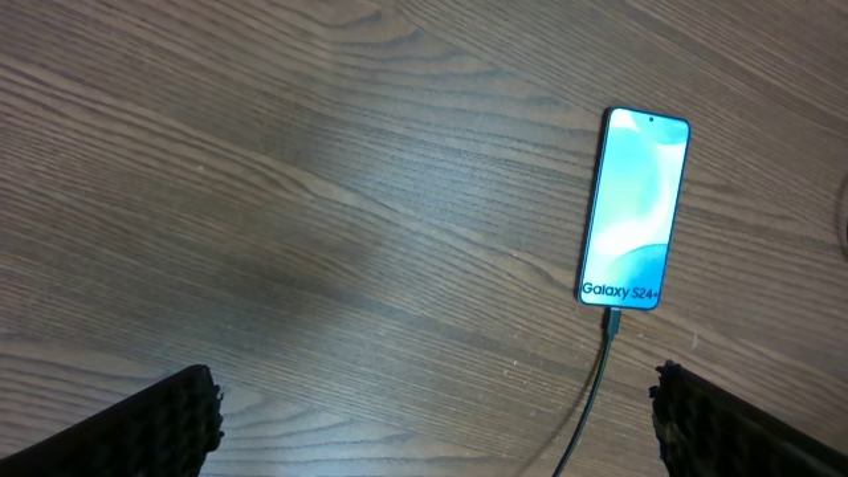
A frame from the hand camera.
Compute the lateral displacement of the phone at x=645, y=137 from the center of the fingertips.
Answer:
Right: 0.174m.
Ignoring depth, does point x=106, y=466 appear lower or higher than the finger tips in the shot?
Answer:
Lower.
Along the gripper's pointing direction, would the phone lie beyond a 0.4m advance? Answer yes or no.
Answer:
No.
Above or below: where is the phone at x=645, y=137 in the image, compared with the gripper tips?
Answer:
Above.
